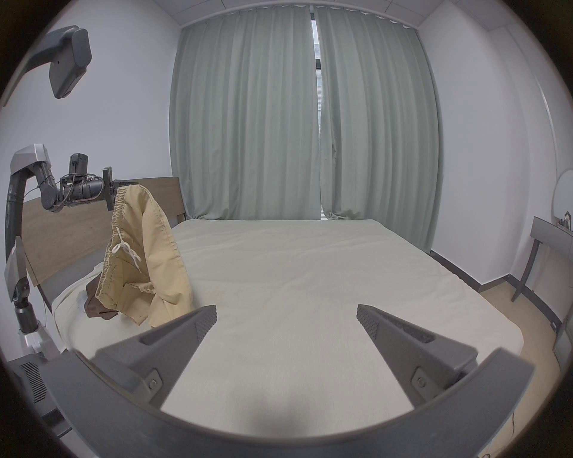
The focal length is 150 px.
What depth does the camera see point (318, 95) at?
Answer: Roughly 43.2 in from the viewpoint.
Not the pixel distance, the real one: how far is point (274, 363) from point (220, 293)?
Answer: Somewhere around 12.3 in.
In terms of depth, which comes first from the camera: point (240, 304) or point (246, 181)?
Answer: The nearer one is point (240, 304).
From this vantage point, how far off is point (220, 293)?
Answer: It's about 19.6 in away.
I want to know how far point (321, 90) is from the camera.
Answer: Somewhere near 42.0 in.
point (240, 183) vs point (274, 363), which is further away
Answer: Point (240, 183) is more distant.
